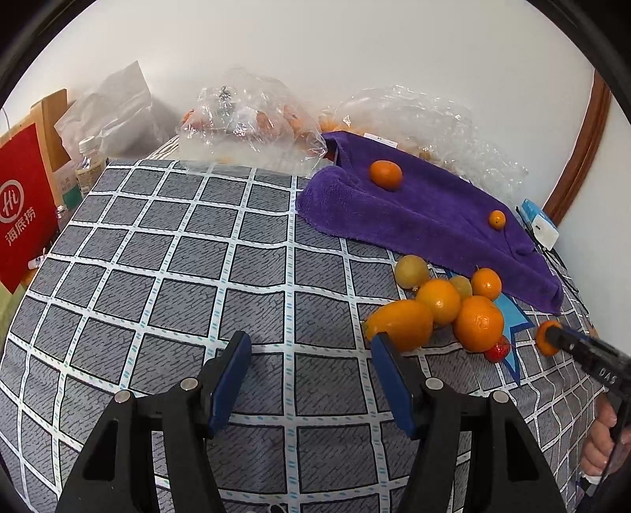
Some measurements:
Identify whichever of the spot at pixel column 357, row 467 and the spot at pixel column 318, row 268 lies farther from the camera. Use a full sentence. Between the spot at pixel column 357, row 467 and the spot at pixel column 318, row 268, the greater distance from the camera belongs to the spot at pixel column 318, row 268.
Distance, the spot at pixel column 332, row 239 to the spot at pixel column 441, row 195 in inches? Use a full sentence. The vector from the spot at pixel column 332, row 239 to the spot at pixel column 441, row 195 has a length of 9.5 inches.
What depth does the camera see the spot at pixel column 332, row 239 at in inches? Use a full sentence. Relative to the camera, the spot at pixel column 332, row 239 sits at a depth of 7.5 inches.
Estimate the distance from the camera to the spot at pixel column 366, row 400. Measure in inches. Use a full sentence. The spot at pixel column 366, row 400 has a depth from the camera of 4.4 inches.
